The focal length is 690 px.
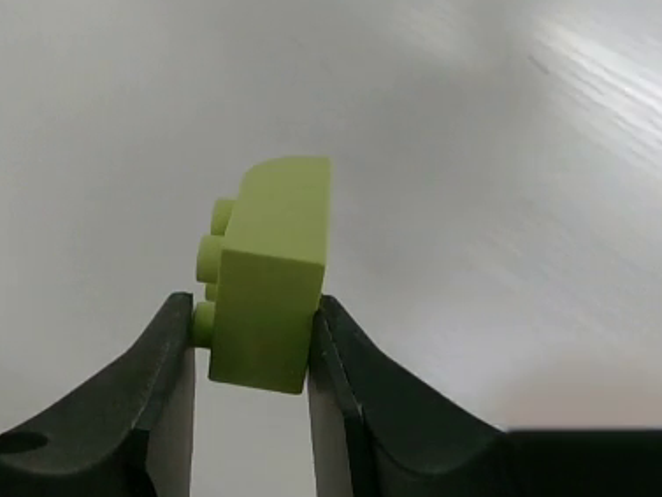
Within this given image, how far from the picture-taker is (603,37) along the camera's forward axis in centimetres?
29.9

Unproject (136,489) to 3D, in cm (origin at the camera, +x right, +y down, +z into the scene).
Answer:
(-2.0, 2.4, 6.9)

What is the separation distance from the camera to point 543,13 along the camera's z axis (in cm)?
30.0

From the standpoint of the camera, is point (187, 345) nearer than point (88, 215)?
Yes

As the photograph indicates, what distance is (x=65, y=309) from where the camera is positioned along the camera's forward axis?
0.398m

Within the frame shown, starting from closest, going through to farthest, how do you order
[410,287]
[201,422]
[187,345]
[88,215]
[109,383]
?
[109,383] < [187,345] < [410,287] < [88,215] < [201,422]

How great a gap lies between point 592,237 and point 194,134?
0.198 meters

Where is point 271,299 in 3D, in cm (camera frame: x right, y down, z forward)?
(-1.2, 1.0, 13.1)

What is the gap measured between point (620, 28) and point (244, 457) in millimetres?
294

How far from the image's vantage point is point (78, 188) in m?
0.372

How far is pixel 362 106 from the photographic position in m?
0.328

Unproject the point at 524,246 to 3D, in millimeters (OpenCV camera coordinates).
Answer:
(90, -1, 334)

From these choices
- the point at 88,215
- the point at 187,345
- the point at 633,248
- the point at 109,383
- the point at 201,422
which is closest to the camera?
the point at 109,383

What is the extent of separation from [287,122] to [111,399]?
26.2cm

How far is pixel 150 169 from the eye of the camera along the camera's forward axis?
359 mm

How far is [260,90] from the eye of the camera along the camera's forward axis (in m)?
0.335

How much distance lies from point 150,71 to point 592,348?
0.840 feet

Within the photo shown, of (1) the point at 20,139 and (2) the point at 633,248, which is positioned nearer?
(2) the point at 633,248

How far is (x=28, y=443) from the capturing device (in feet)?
0.236

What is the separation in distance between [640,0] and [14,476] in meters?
0.313

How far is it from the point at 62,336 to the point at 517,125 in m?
0.281

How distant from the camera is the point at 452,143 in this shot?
12.80 inches

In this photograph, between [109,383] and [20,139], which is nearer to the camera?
[109,383]
